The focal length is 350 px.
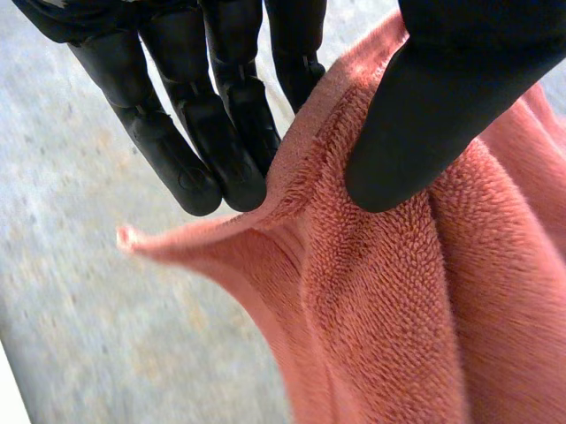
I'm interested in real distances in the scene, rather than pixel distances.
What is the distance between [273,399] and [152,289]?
24.6 cm

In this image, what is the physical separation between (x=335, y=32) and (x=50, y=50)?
0.53 m

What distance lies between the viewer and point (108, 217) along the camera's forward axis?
56.2cm

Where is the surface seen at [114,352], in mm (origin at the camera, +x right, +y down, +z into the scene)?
(-254, 207, 517)

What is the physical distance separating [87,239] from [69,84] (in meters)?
0.29

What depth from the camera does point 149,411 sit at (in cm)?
49.8

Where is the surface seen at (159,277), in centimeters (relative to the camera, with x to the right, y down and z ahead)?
(-19.4, 9.9, 54.2)

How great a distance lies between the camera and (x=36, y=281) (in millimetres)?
541

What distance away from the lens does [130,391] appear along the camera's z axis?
50.5 centimetres

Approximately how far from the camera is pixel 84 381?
50.8 centimetres

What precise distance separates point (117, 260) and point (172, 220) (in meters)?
0.10

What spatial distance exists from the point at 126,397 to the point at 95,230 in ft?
0.85

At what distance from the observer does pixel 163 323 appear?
0.53m

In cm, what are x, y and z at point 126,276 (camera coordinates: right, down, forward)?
(-24.6, 9.6, 54.2)

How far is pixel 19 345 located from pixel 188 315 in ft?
0.85

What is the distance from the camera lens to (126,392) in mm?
505

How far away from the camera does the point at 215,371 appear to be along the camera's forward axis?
1.675 ft

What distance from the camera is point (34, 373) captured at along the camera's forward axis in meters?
0.51
